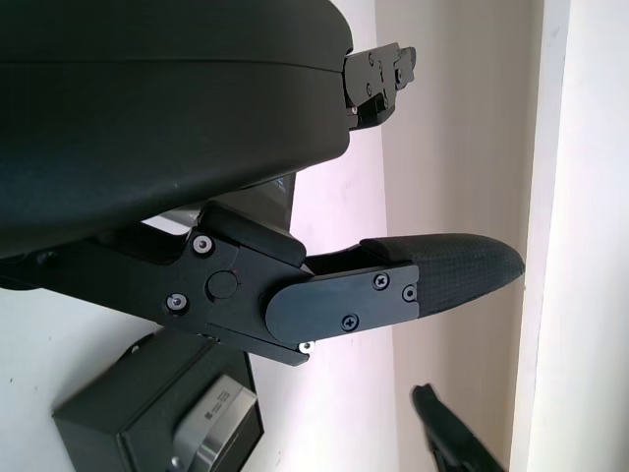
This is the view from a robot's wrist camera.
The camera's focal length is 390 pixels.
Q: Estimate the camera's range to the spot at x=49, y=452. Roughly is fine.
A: 127 millimetres.
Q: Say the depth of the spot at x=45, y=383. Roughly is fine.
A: 125 millimetres.
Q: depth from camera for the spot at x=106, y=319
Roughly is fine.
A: 141 millimetres.
